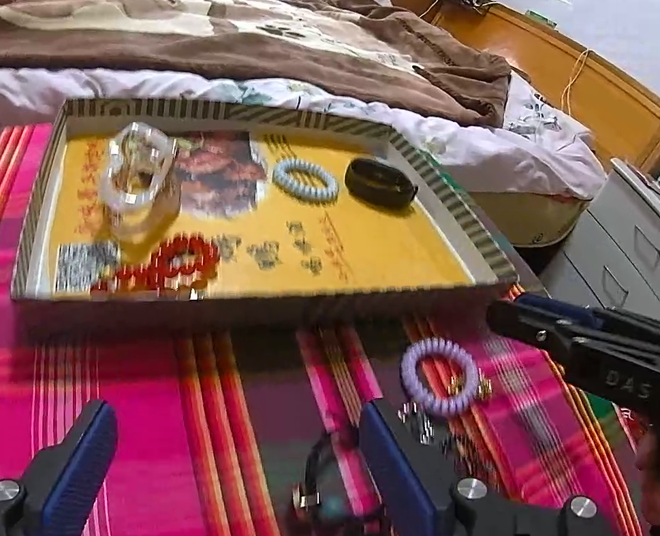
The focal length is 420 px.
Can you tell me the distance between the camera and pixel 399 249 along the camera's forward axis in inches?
12.70

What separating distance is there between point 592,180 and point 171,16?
3.926 ft

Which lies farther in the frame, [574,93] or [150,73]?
[574,93]

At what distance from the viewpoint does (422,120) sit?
2.621 ft

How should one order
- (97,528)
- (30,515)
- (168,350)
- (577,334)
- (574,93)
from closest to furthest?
(30,515) < (97,528) < (577,334) < (168,350) < (574,93)

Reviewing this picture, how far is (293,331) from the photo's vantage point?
233 mm

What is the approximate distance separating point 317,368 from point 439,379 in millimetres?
80

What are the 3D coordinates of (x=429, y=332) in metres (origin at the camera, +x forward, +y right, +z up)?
(0.272, 0.067, -0.041)

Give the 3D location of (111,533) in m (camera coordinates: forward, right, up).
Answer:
(0.123, -0.081, -0.105)

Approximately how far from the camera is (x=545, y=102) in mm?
1141

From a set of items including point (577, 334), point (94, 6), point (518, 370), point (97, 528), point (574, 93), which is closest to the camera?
point (97, 528)

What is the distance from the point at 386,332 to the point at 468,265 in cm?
12.5

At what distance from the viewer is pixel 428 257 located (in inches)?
13.04

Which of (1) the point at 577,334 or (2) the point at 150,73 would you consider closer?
(1) the point at 577,334

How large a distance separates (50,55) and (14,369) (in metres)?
0.603

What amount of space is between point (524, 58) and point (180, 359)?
190.4cm

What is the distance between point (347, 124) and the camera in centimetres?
41.7

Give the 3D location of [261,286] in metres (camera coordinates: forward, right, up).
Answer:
(0.244, -0.040, -0.011)

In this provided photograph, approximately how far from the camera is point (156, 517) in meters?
0.136

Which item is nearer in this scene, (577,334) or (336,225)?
(577,334)

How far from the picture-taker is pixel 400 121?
0.744 m

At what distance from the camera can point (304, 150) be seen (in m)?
0.393

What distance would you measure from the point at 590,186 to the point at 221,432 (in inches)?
46.84
